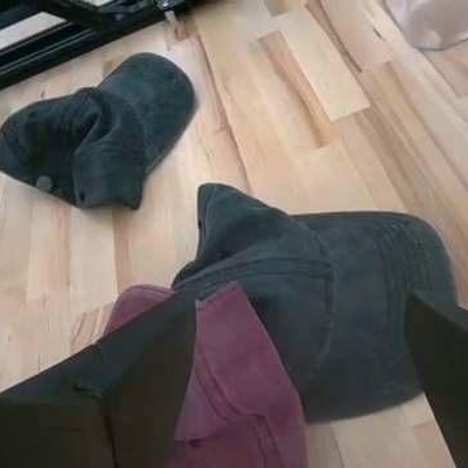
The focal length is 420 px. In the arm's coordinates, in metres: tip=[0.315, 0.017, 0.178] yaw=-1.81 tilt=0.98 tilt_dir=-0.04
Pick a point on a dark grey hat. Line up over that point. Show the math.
Dark grey hat: at (326, 268)
Where the gripper would land: (364, 431)
Gap right in the image ≈ -0.010 m
Gap up in the image ≈ 0.091 m
Image right, in the arm's axes = (cos(yaw), sin(yaw)) = (cos(-1.81), sin(-1.81)) = (-0.237, -0.972)
Image up, in the arm's axes = (-sin(yaw), cos(yaw)) = (0.972, -0.237)
Move = gap right × image right + gap up × image up = -0.010 × (-0.237, -0.972) + 0.091 × (0.972, -0.237) = (0.091, -0.012) m
Target = tip + move = (0.315, 0.017) + (0.091, -0.012) = (0.406, 0.005) m
Distance to move = √(0.091² + (-0.012)²) = 0.092 m
Lined up already (within 0.02 m)? 0.092 ≥ 0.02, so no
